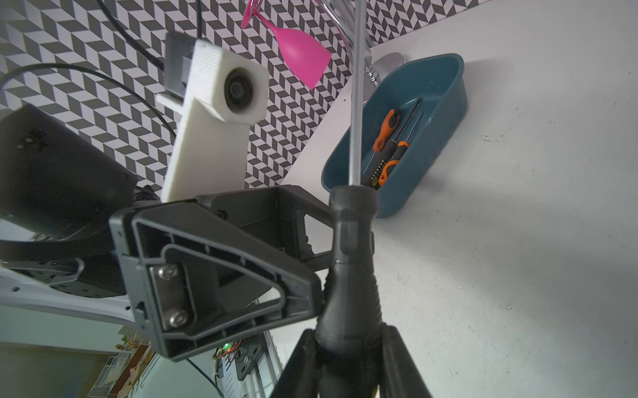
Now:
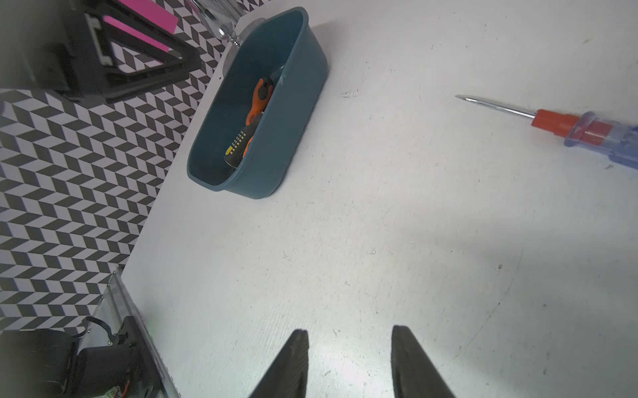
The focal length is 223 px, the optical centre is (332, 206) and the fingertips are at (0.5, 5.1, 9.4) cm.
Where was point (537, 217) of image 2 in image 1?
out of view
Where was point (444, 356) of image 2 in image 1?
out of view
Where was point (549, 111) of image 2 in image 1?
out of view
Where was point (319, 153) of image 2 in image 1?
[447, 190]
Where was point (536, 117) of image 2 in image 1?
out of view
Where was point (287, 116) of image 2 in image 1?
[425, 152]
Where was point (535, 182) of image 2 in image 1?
out of view
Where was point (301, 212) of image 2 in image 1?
[422, 242]
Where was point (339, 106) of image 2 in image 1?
[477, 148]
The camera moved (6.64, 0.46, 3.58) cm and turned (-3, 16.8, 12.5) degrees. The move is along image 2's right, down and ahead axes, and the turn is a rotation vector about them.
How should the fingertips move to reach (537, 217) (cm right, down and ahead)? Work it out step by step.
Match in image 1: out of view, so can't triangulate
Estimated depth ≈ 14.5 cm
Right of the camera = (x − centre x) × depth / focal length = (537 − 332) × 14.5 / 223 = 13.3 cm
Down from the camera = (y − centre y) × depth / focal length = (217 − 206) × 14.5 / 223 = 0.7 cm
Offset = (right, down, depth) − fingertips = (13.3, 0.7, 14.5) − (0.5, 5.1, 9.4) = (12.8, -4.4, 5.1) cm
Would closing now pinch that exact spot? no
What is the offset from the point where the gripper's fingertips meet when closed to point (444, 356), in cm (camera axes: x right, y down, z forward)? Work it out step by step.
Match in image 1: out of view, so can't triangulate
Estimated depth ≈ 14.9 cm
Right of the camera ≈ 7.4 cm
Down from the camera ≈ 9.4 cm
Offset = (right, down, depth) − fingertips = (7.4, 9.4, 14.9) − (0.5, 5.1, 9.4) = (6.9, 4.3, 5.5) cm
Would closing now pinch that exact spot? no
